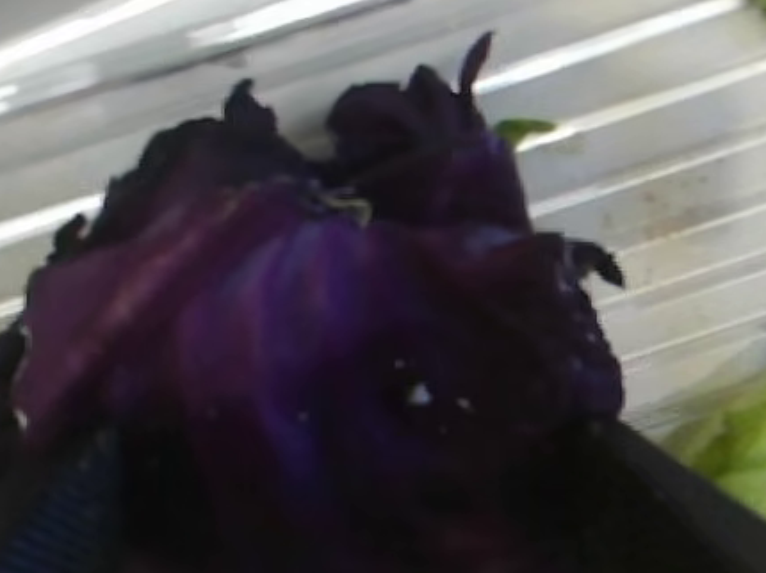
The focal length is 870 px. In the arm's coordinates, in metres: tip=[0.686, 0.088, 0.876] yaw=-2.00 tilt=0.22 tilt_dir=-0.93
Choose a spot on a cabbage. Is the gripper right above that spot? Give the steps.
Cabbage: pixel (342, 358)
Going straight down, the gripper lands at: (346, 483)
Error right in the picture ≈ -0.001 m
Error up in the picture ≈ 0.022 m
Picture right, in the arm's axes = (cos(yaw), sin(yaw)) = (cos(-2.00), sin(-2.00)) = (-0.416, -0.909)
Picture up, in the arm's axes = (-sin(yaw), cos(yaw)) = (0.909, -0.416)
Move = error right × picture right + error up × picture up = -0.001 × (-0.416, -0.909) + 0.022 × (0.909, -0.416) = (0.020, -0.008) m
New position = tip + move = (0.686, 0.088) + (0.020, -0.008) = (0.706, 0.080) m
Length of the move = √(0.020² + (-0.008)²) = 0.022 m
Lined up (within 0.02 m)? 0.022 ≥ 0.02, so no
